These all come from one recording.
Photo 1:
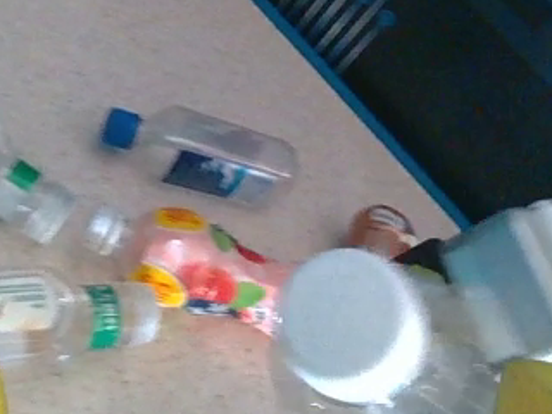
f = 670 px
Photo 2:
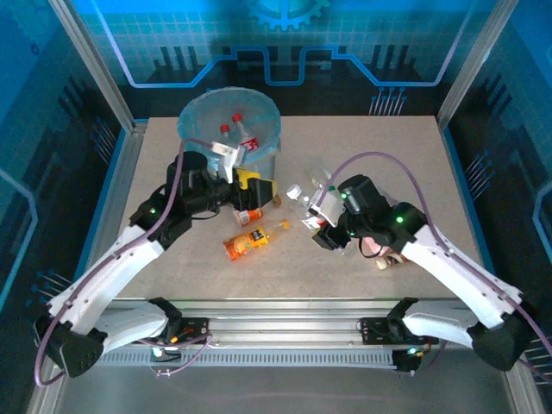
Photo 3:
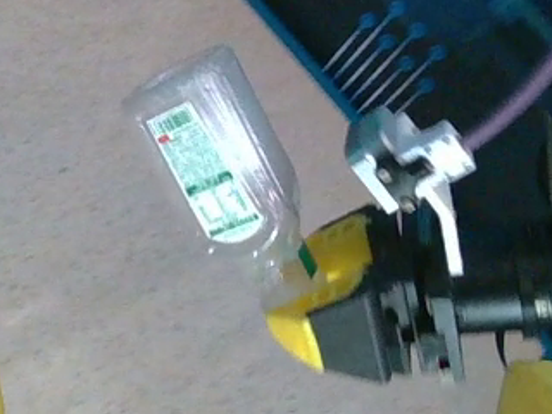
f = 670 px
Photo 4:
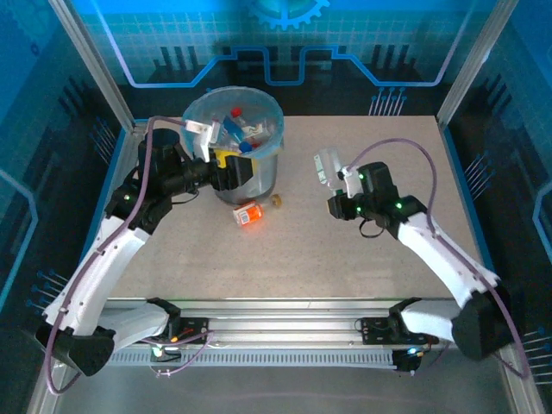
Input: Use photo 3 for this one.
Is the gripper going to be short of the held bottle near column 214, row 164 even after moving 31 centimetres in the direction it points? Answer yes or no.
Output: No.
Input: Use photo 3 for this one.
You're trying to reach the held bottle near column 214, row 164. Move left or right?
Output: left
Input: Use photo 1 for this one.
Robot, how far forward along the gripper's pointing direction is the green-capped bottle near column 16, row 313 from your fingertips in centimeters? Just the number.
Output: 21.6
